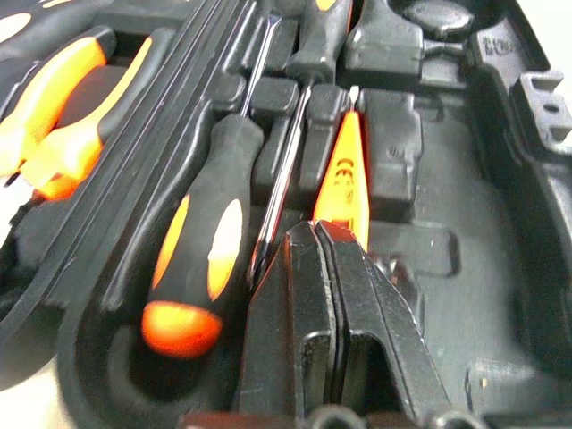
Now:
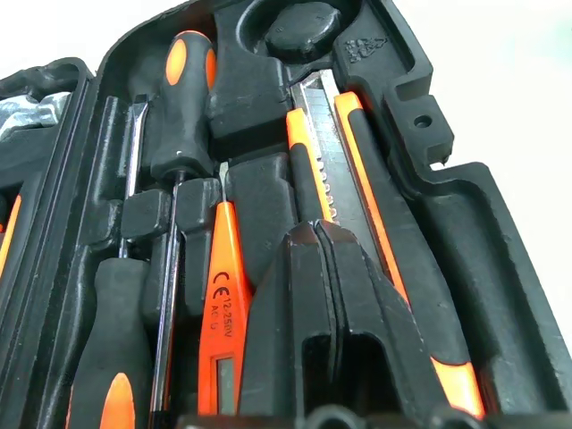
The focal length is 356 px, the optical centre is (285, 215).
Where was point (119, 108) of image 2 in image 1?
[254, 12]
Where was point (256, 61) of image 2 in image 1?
[401, 21]
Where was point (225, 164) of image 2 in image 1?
[356, 87]
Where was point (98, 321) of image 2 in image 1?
[219, 157]
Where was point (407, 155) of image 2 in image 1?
[531, 127]
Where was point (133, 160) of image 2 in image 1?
[263, 55]
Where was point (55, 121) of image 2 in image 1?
out of view
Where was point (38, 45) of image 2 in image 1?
out of view
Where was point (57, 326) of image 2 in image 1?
[176, 148]
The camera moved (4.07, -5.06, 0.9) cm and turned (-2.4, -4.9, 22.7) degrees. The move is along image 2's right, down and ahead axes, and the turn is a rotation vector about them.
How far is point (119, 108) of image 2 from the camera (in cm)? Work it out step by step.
Match in image 1: (254, 12)
Lens distortion: small
With the camera's turn undone = (254, 12) rotated by (2.4, 4.9, -22.7) degrees = (204, 17)
Parallax in y = 17 − 108 = -91 px
Pixels from centre = 17 − 215 = -198 px
Depth = (focal length × move down − pixels from centre × move ahead) / parallax = (356 × (-5.06) − (-198) × 0.9) / (-91) = (-1801.36 − (-178.2)) / (-91) = -1623.16 / (-91) = 17.8 cm
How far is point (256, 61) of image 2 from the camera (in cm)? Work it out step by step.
Match in image 1: (401, 21)
Lens distortion: small
With the camera's turn undone = (401, 21) rotated by (2.4, 4.9, -22.7) degrees = (346, -41)
Parallax in y = -41 − 61 = -102 px
Pixels from centre = -41 − 215 = -256 px
Depth = (focal length × move down − pixels from centre × move ahead) / parallax = (356 × (-5.06) − (-256) × 0.9) / (-102) = (-1801.36 − (-230.4)) / (-102) = -1570.96 / (-102) = 15.4 cm
